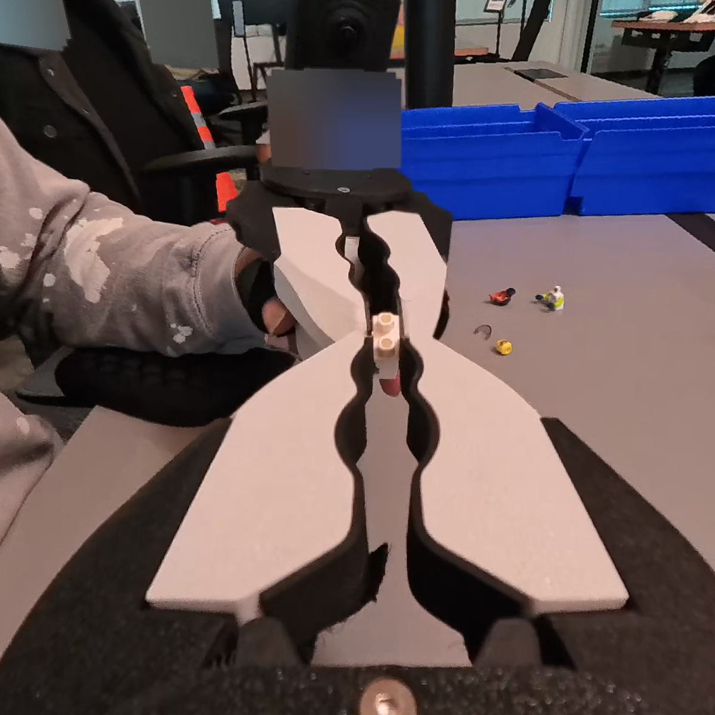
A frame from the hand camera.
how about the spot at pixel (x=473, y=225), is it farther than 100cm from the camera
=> no
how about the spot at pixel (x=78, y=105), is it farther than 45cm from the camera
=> yes
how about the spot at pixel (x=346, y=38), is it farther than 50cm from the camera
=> no
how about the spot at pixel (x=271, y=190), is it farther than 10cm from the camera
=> yes
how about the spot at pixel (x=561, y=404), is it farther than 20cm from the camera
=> yes
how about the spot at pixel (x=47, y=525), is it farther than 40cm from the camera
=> no
